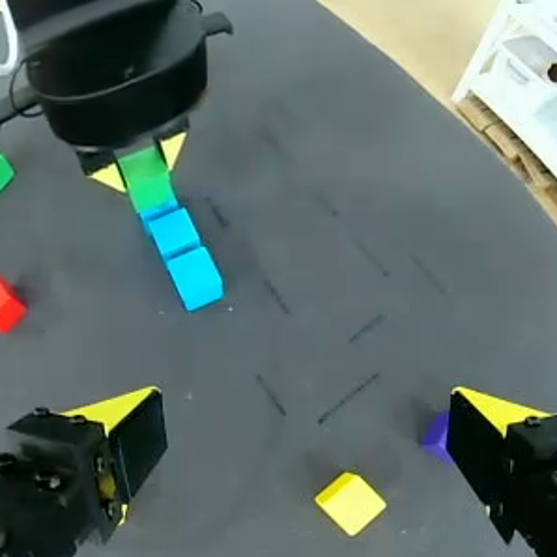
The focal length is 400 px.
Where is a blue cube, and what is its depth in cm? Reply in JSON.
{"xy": [193, 270], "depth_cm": 25.7}
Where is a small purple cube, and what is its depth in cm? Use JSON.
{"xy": [434, 438], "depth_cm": 24.7}
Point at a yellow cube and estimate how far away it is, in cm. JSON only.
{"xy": [348, 501], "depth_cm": 20.3}
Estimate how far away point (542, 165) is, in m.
1.416
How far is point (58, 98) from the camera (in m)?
0.098
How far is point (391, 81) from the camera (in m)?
0.430
